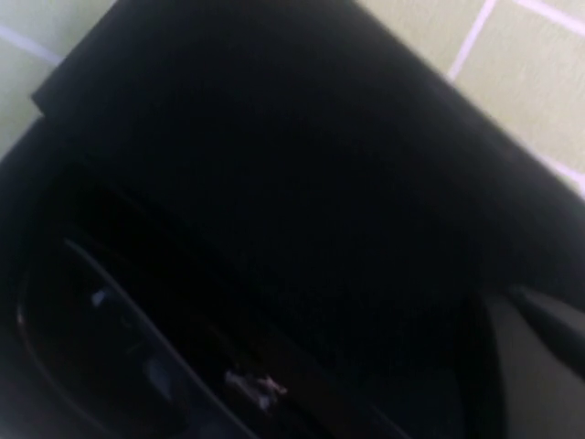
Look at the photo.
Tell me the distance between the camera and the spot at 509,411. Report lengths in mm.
71

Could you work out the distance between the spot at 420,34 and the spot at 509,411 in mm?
129

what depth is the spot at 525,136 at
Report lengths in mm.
166

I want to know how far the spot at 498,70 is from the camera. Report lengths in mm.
168

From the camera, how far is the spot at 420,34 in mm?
169

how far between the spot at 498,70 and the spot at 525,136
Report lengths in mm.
21

